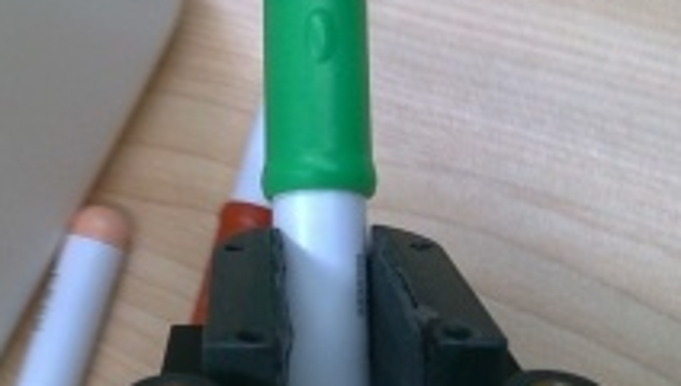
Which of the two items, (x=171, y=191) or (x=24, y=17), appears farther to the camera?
(x=171, y=191)

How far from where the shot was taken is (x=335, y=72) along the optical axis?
3.60 inches

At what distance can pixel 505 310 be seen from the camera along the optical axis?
164 mm

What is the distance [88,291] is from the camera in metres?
0.162

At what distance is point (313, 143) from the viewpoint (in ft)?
0.297

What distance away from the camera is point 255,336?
0.234 feet

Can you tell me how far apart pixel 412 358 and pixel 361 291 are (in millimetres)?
19

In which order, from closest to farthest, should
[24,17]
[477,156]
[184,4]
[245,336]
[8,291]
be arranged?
[245,336] < [24,17] < [8,291] < [477,156] < [184,4]

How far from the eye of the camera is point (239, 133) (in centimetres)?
18.5

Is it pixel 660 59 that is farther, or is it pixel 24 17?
pixel 660 59

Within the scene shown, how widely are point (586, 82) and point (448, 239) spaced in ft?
0.170

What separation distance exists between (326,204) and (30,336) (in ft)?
0.388

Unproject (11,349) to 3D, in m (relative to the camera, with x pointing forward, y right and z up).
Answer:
(0.172, -0.086, -0.041)

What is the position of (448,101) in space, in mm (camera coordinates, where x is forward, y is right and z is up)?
(182, 26, 23)

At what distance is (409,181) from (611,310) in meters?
0.054

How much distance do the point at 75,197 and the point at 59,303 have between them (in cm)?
2.6

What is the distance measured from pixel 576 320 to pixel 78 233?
11.9cm

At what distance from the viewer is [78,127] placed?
0.518ft

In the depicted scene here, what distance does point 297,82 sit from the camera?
3.59 inches

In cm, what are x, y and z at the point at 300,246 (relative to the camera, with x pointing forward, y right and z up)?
(9.1, -0.5, -0.7)

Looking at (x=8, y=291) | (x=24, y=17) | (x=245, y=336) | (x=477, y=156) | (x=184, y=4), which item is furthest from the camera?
(x=184, y=4)

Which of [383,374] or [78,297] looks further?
[78,297]

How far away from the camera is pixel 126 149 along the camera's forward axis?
18.8 cm
